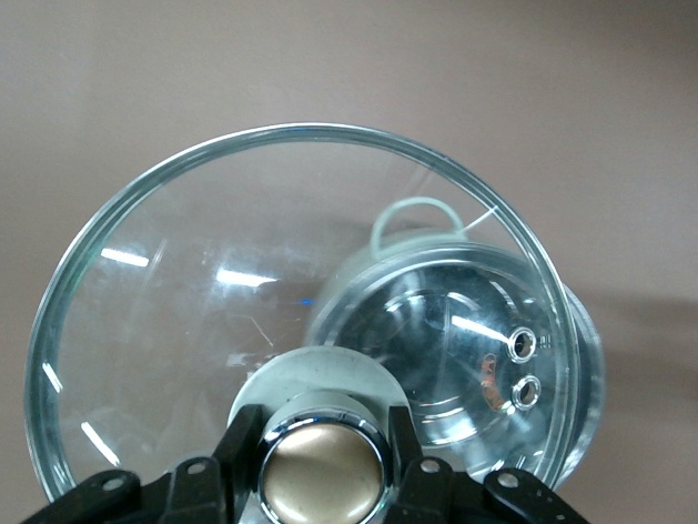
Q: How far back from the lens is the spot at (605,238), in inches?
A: 17.7 inches.
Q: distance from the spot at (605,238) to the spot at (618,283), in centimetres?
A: 5.2 centimetres.
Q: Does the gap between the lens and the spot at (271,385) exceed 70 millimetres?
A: Yes.
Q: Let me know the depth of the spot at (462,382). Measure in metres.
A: 0.206 metres.
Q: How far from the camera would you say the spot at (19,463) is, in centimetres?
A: 47.3 centimetres.
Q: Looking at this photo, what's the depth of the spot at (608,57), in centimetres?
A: 42.8 centimetres.
